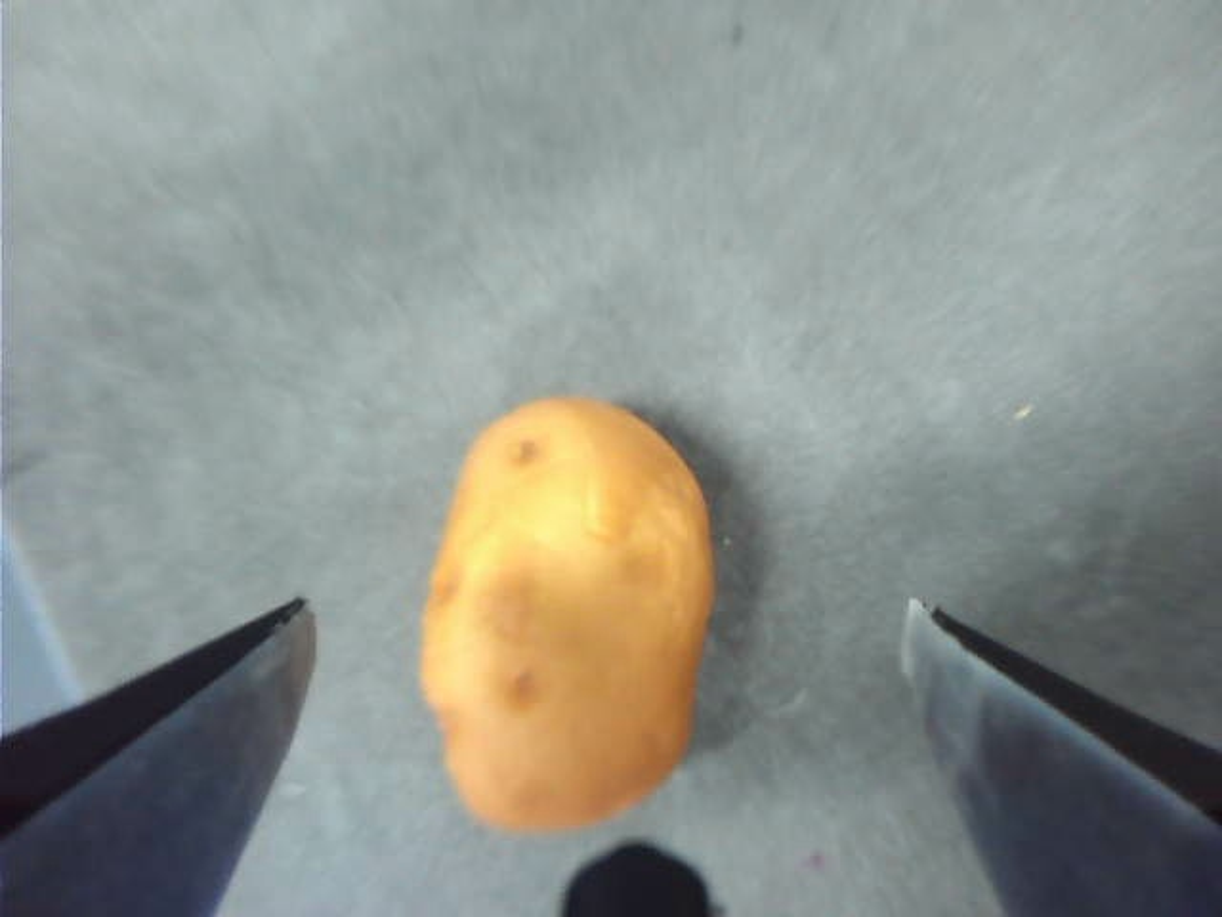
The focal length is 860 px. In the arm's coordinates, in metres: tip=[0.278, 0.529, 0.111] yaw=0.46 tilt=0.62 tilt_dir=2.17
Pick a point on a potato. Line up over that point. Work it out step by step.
Potato: at (569, 612)
Where the gripper would land: (644, 633)
Gap right in the image ≈ -0.015 m
Gap up in the image ≈ 0.004 m
Image right, in the arm's axes = (cos(yaw), sin(yaw)) = (cos(0.46), sin(0.46)) = (0.896, 0.444)
Image up, in the arm's axes = (-sin(yaw), cos(yaw)) = (-0.444, 0.896)
Move = gap right × image right + gap up × image up = -0.015 × (0.896, 0.444) + 0.004 × (-0.444, 0.896) = (-0.015, -0.003) m
Goal = tip + move = (0.278, 0.529) + (-0.015, -0.003) = (0.263, 0.526) m
Distance to move = √((-0.015)² + (-0.003)²) = 0.015 m
Lined up before the move (within 0.02 m)? 0.015 < 0.02, so yes
